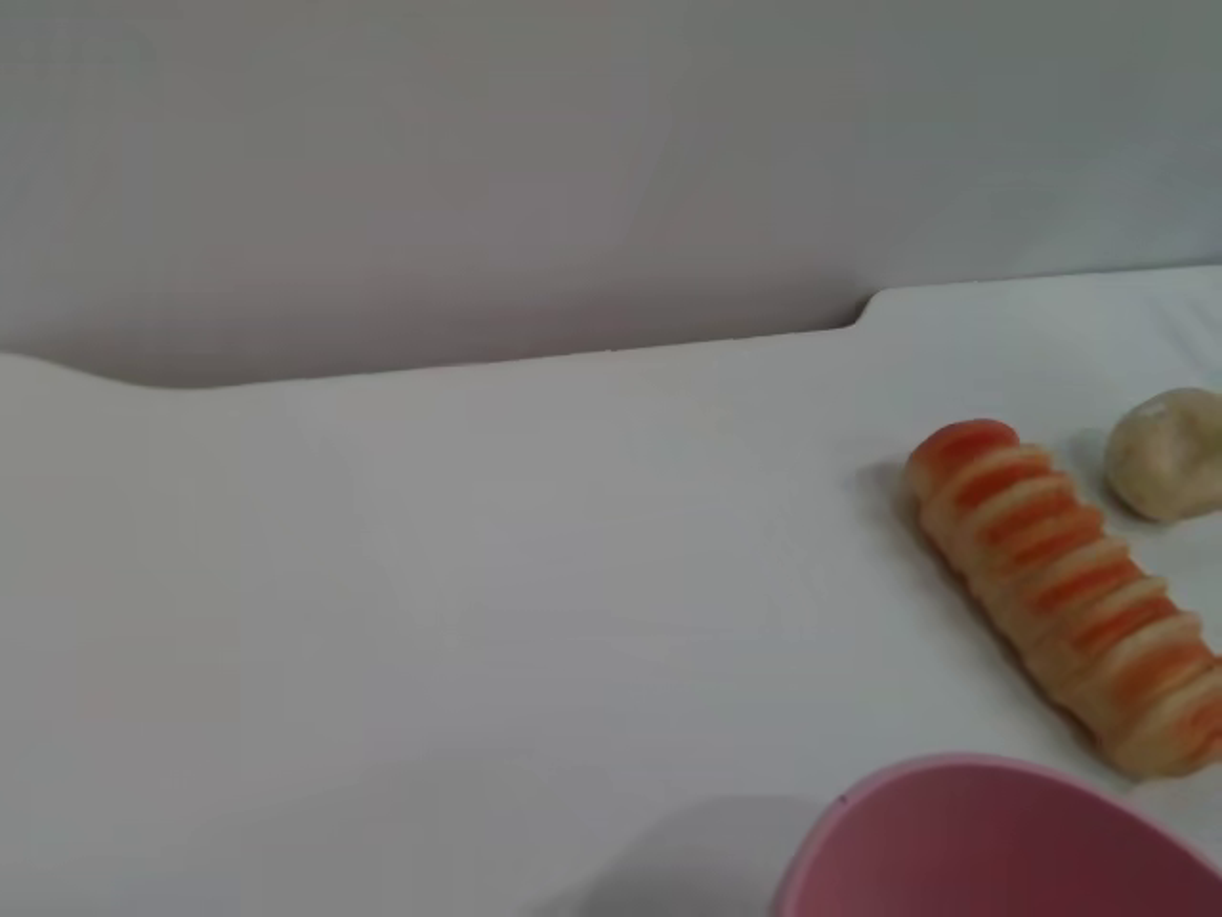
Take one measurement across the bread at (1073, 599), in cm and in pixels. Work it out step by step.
Actual size ≈ 5.4 cm
Edges: (1015, 652), (1129, 550)
Size in pixels = sqrt((1129 - 1015)^2 + (652 - 550)^2) = 153 px
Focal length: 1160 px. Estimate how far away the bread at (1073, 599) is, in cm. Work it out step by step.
Distance = focal length * actual size / size in pixels = 1160 * 5.4 / 153 = 40.9 cm
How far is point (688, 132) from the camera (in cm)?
42.0
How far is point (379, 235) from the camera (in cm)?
37.9
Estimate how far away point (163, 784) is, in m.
0.264
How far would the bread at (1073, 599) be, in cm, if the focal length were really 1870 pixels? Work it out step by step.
Distance = focal length * actual size / size in pixels = 1870 * 5.4 / 153 = 66.0 cm
